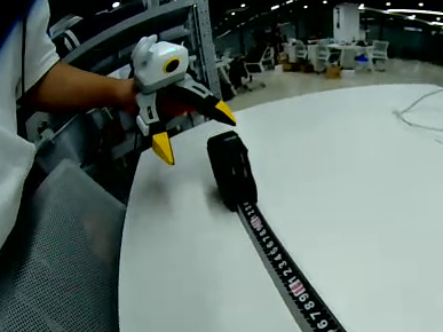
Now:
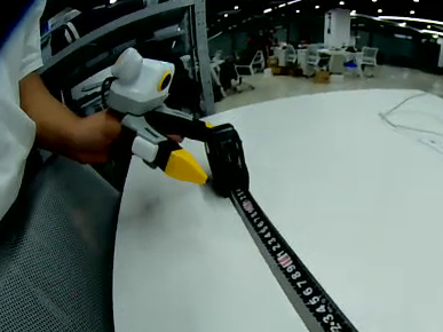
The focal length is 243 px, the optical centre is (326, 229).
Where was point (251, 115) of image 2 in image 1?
[260, 116]
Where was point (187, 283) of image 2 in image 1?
[193, 309]
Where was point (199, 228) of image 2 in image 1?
[205, 247]
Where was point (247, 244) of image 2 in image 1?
[256, 265]
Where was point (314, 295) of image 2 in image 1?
[329, 329]
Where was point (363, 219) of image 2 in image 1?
[382, 235]
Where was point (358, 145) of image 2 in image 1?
[375, 148]
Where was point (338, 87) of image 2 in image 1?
[350, 83]
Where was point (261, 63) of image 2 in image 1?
[271, 60]
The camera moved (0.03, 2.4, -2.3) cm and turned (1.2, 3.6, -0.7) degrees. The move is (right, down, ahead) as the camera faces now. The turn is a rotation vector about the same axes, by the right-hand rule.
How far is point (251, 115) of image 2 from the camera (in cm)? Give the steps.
Same point in image 1: (260, 116)
Lens distortion: too large to triangulate
Depth by eye: about 54.2 cm
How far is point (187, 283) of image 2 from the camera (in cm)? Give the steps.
Same point in image 1: (193, 309)
Lens distortion: too large to triangulate
Depth by eye: about 20.5 cm
